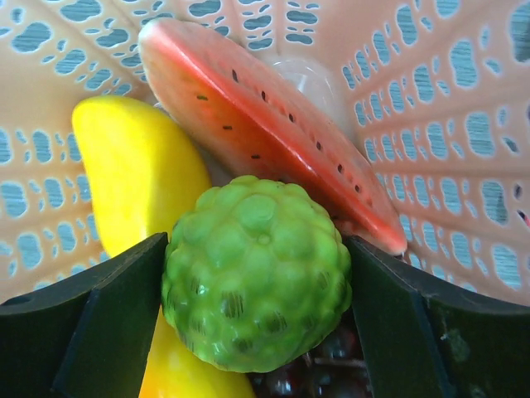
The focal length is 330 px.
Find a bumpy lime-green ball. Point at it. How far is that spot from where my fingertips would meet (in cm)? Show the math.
Where the fingertips would meet: at (255, 241), depth ≈ 14.9 cm
Bumpy lime-green ball: at (257, 289), depth ≈ 9.0 cm
Forward = object depth − fingertip depth = 9.0 − 14.9 = -5.9 cm
Right of the fingertips ≈ 0.1 cm
Down from the fingertips ≈ 0.6 cm
Total distance = √(forward² + right² + down²) = √((-5.9)² + 0.1² + 0.6²) = 5.9 cm
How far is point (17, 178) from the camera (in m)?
0.13
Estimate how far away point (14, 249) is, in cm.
12.6
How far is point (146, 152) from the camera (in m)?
0.16
